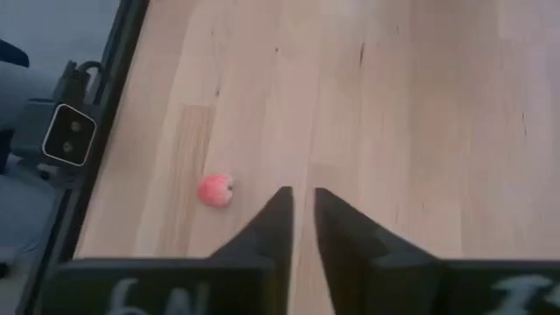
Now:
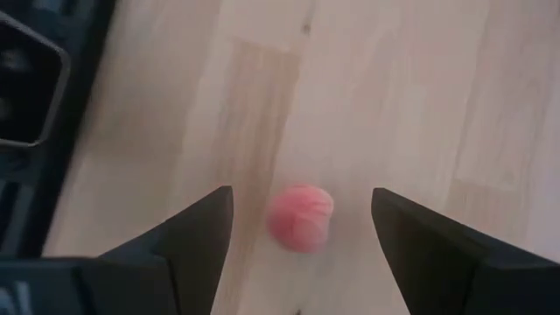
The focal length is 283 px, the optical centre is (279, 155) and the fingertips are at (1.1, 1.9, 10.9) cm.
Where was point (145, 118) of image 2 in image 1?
[136, 149]
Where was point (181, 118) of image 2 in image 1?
[154, 147]
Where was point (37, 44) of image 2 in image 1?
[84, 117]
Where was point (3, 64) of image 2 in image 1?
[70, 128]
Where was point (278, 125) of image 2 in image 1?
[205, 144]
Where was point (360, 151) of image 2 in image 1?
[251, 153]
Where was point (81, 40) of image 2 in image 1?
[101, 113]
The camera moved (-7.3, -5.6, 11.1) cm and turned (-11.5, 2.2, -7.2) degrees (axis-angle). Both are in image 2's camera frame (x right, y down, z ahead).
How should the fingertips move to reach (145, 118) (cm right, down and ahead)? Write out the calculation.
Match in image 1: (136, 149)
Lens distortion: small
With the camera's turn undone = (136, 149) rotated by (11.5, -2.2, 7.2) degrees = (123, 71)
Shift in y = 71 − 118 = -47 px
Pixels from centre = 71 − 155 = -84 px
Depth = (focal length × move down − pixels from centre × move ahead) / shift = (283 × (-5.6) − (-84) × 11.1) / (-47) = (-1584.8 − (-932.4)) / (-47) = -652.4 / (-47) = 13.9 cm
Right of the camera = (x − centre x) × depth / focal length = (145 − 279) × 13.9 / 283 = -6.6 cm
Down from the camera = (y − centre y) × depth / focal length = (118 − 155) × 13.9 / 283 = -1.8 cm
From the fingertips = (right, down, depth) − fingertips = (-6.6, -1.8, 13.9) − (1.1, 1.9, 10.9) = (-7.7, -3.7, 3.0) cm
Would the fingertips close on that exact spot? no
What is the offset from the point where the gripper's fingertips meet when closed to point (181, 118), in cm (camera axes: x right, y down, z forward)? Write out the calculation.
Match in image 1: (154, 147)
Lens distortion: small
With the camera's turn undone = (154, 147) rotated by (11.5, -2.2, 7.2) degrees = (142, 71)
Shift in y = 71 − 118 = -47 px
Pixels from centre = 71 − 155 = -84 px
Depth = (focal length × move down − pixels from centre × move ahead) / shift = (283 × (-5.6) − (-84) × 11.1) / (-47) = (-1584.8 − (-932.4)) / (-47) = -652.4 / (-47) = 13.9 cm
Right of the camera = (x − centre x) × depth / focal length = (181 − 279) × 13.9 / 283 = -4.8 cm
Down from the camera = (y − centre y) × depth / focal length = (118 − 155) × 13.9 / 283 = -1.8 cm
From the fingertips = (right, down, depth) − fingertips = (-4.8, -1.8, 13.9) − (1.1, 1.9, 10.9) = (-5.9, -3.7, 3.0) cm
Would the fingertips close on that exact spot? no
